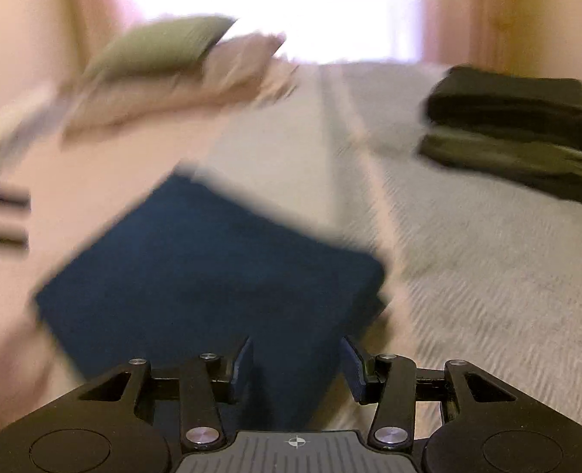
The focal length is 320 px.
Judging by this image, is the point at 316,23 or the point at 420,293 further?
the point at 316,23

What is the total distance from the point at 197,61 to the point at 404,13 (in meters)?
1.214

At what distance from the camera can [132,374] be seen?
7.4 cm

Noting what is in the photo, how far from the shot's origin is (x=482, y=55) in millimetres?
1365

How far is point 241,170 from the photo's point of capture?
0.484 meters

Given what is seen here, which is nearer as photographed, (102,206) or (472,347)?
(472,347)

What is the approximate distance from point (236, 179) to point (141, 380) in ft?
1.351

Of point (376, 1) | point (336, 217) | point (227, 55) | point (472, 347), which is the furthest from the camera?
point (376, 1)

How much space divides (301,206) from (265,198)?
5.4 cm

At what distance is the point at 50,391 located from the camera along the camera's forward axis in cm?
21.0

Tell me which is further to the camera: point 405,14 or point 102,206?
point 405,14

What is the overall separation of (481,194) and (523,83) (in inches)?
10.54

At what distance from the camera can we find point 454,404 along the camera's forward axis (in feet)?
0.207

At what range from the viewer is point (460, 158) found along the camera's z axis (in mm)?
411

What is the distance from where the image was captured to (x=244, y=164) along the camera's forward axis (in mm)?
500

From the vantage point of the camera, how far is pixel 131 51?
0.718 meters

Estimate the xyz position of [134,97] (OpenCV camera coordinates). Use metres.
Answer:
(-0.426, -0.392, 0.746)

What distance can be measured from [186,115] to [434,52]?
1403 millimetres

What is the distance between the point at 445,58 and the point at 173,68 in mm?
1435

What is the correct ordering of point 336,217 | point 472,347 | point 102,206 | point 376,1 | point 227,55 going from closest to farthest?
point 472,347, point 336,217, point 102,206, point 227,55, point 376,1

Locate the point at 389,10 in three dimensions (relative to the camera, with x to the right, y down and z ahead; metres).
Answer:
(0.507, -1.174, 1.287)

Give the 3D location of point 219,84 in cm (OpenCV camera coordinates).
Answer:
(-17.9, -39.1, 73.5)

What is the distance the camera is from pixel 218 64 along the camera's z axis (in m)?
0.763
